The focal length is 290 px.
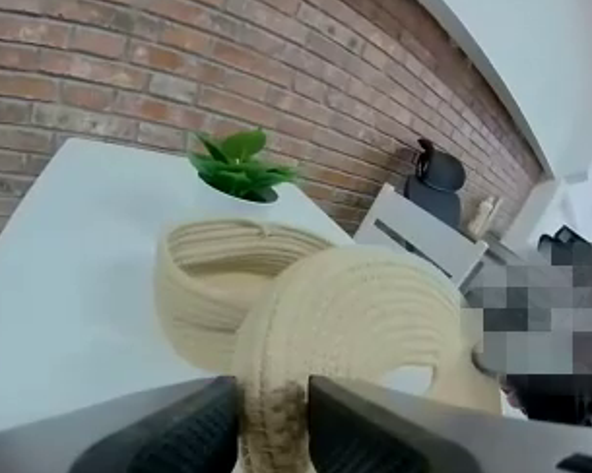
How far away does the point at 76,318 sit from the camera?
0.213 meters

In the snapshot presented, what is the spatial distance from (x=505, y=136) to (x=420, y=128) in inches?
33.91

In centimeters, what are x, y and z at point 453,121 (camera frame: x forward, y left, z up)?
(119.8, -71.2, 51.3)

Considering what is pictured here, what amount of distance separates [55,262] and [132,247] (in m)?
0.097

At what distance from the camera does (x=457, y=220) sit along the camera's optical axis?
3.941 feet

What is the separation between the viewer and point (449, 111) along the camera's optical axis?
1145 mm

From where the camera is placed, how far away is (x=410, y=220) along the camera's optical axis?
857 millimetres

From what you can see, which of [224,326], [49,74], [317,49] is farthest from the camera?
[317,49]

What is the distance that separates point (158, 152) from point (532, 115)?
1786mm

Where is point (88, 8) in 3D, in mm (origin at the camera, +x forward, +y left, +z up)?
(426, 422, 478)

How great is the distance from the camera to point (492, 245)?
56.97 inches

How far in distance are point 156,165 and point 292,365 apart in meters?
0.598

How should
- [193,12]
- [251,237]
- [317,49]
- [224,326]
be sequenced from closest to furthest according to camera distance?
[224,326], [251,237], [193,12], [317,49]

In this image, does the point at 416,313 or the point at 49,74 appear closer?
the point at 416,313

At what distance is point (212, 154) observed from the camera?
33.2 centimetres

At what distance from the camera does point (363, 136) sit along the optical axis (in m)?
0.990

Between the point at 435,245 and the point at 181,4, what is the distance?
0.882 m

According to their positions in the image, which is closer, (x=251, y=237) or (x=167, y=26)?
(x=251, y=237)

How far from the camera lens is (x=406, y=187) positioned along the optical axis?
0.950m

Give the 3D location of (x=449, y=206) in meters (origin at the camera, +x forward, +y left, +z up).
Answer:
(1.154, -0.637, 0.122)

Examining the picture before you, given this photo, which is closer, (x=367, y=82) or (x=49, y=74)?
(x=49, y=74)

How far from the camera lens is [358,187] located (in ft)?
3.626

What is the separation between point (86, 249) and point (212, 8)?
1.992 ft
